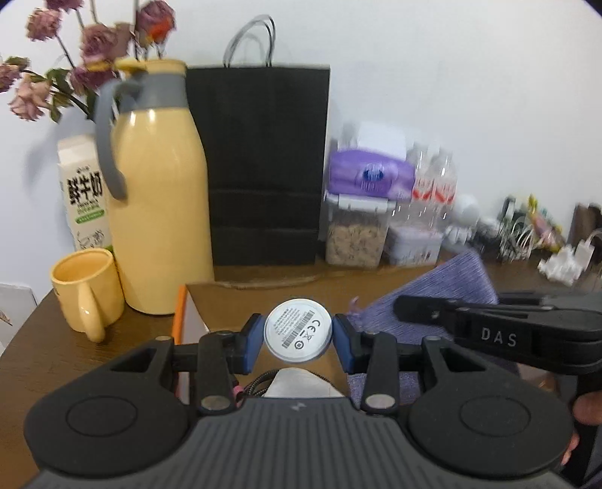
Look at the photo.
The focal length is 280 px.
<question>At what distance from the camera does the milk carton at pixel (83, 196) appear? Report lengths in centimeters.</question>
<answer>32.4 cm.</answer>
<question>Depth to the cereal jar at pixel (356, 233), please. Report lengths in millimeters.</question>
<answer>453 mm.</answer>
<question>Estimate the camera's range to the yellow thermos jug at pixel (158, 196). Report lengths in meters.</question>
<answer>0.274 m.</answer>
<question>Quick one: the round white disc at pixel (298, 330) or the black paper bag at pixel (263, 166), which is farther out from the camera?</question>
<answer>The black paper bag.</answer>
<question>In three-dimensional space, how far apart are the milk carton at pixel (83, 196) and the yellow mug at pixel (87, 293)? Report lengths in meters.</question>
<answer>0.181 m.</answer>
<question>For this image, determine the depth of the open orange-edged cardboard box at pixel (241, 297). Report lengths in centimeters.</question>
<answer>29.6 cm.</answer>
